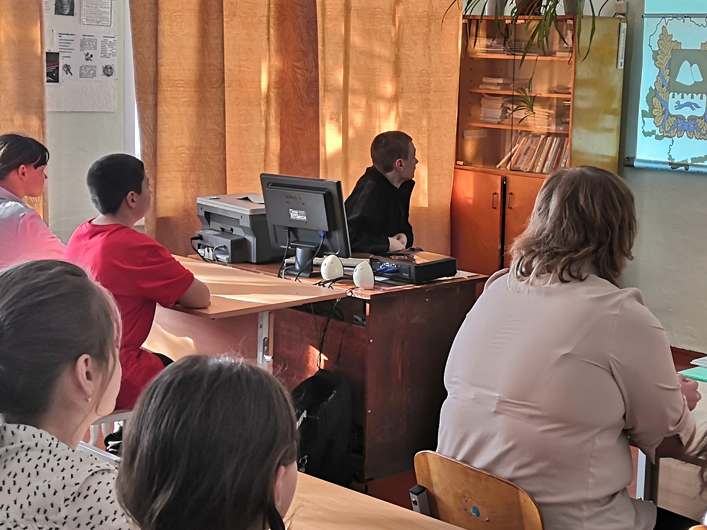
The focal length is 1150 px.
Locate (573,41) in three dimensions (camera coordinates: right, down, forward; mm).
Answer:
(1187, -1205, 6127)

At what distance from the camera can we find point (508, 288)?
92.8 inches

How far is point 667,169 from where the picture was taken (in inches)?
238

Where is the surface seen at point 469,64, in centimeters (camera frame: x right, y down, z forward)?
(69, -118, 676)

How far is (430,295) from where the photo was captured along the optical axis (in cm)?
428

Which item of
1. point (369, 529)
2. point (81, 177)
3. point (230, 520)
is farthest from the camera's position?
point (81, 177)

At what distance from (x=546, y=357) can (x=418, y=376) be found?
2.09 metres

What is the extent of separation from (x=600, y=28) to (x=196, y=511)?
212 inches

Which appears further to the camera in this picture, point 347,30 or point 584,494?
point 347,30

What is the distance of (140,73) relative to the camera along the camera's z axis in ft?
18.0

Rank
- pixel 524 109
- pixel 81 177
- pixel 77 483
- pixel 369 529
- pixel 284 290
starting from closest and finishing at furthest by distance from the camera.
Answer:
1. pixel 77 483
2. pixel 369 529
3. pixel 284 290
4. pixel 81 177
5. pixel 524 109

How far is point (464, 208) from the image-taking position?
6786 millimetres

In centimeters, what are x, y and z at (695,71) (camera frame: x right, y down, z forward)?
(177, -101, 583)

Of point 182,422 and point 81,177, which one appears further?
point 81,177

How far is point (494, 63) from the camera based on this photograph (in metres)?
6.72

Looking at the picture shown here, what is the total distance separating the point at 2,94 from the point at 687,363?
356cm

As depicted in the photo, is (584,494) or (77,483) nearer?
(77,483)

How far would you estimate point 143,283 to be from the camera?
11.6 feet

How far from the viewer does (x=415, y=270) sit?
4223 millimetres

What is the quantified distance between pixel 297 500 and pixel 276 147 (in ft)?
13.3

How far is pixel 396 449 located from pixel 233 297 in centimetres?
84

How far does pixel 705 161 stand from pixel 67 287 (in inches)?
189

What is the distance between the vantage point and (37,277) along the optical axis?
5.25 feet
